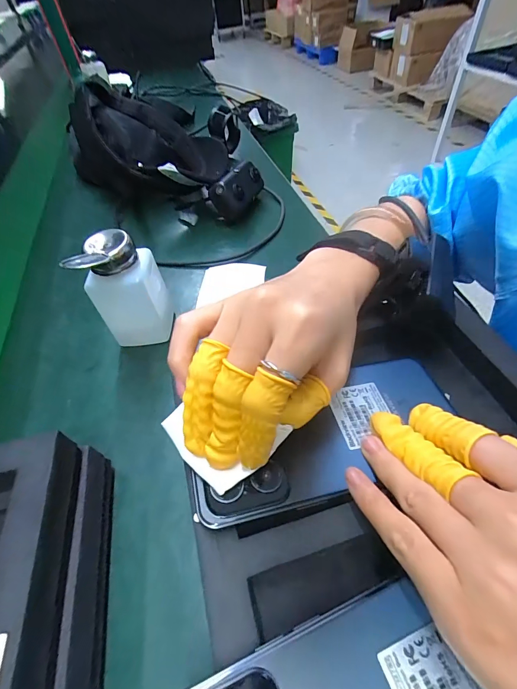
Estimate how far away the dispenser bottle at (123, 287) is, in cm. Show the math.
Endpoints: (89, 236), (167, 341)
Actual size: about 11.8 cm
Size in pixels = sqrt((167 - 89)^2 + (341 - 236)^2) = 131 px
Focal length: about 330 px
Distance = focal length * actual size / size in pixels = 330 * 11.8 / 131 = 29.7 cm
